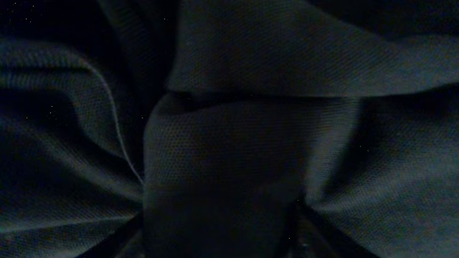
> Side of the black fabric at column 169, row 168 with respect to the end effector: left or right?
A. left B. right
A
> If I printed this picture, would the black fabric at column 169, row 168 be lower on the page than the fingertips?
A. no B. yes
A
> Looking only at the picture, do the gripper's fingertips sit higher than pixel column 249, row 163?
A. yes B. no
B
